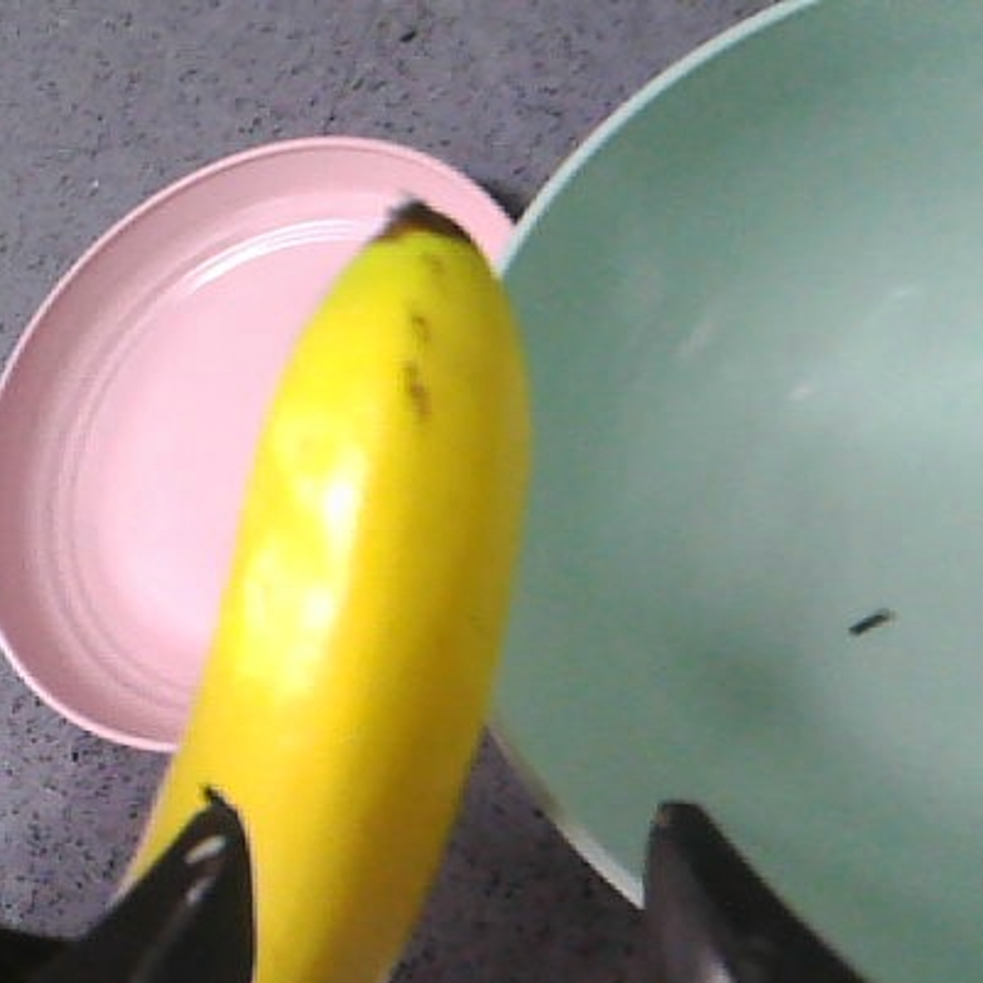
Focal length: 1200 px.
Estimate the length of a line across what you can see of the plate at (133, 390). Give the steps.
True size ≈ 19.1 cm
Edges: (15, 667), (361, 141)
Apparent size = √((361 − 15)² + (667 − 141)²) = 630 px
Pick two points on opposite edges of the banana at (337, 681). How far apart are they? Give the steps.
True size ≈ 3.7 cm
Edges: (214, 645), (482, 725)
Apparent size = √((482 − 214)² + (725 − 645)²) = 280 px
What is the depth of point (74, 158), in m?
0.465
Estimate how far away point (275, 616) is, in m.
0.147
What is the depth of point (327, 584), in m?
0.143
